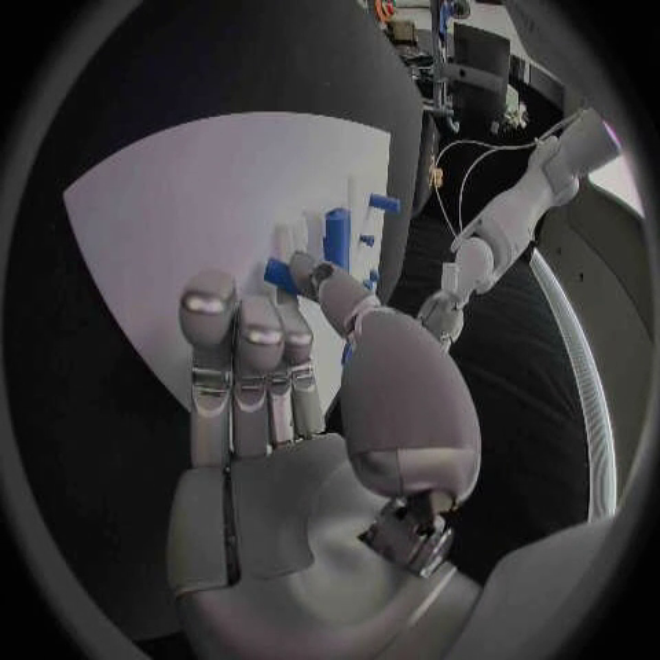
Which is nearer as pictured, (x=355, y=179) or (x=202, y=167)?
(x=202, y=167)

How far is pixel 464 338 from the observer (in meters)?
0.998

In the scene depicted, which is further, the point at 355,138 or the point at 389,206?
the point at 389,206

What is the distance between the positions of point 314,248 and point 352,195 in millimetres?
80

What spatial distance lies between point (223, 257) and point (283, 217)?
5.4cm

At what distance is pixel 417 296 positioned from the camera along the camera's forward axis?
4.092 ft

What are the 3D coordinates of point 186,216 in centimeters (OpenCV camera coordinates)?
(-7.1, -4.7, 7.2)

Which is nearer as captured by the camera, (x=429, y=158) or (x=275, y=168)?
(x=275, y=168)

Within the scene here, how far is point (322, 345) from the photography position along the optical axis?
0.254 m

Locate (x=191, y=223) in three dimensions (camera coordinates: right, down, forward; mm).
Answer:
(-70, -45, 76)

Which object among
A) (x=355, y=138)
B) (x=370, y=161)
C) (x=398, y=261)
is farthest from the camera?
(x=398, y=261)

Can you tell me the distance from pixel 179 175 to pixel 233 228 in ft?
0.137

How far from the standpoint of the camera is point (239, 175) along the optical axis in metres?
0.089

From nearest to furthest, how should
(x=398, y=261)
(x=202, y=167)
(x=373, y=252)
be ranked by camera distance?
1. (x=202, y=167)
2. (x=373, y=252)
3. (x=398, y=261)

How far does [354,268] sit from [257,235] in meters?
0.175

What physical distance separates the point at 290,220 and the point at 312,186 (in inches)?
1.37

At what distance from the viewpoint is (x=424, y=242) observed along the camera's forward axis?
1806 mm

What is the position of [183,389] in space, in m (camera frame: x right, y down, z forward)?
(-0.092, 0.031, 0.097)

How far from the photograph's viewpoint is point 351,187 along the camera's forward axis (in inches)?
7.47

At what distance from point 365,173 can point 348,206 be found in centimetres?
5.7

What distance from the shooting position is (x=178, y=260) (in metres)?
0.076

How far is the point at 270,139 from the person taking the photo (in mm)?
94

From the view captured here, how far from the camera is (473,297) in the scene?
122.0cm
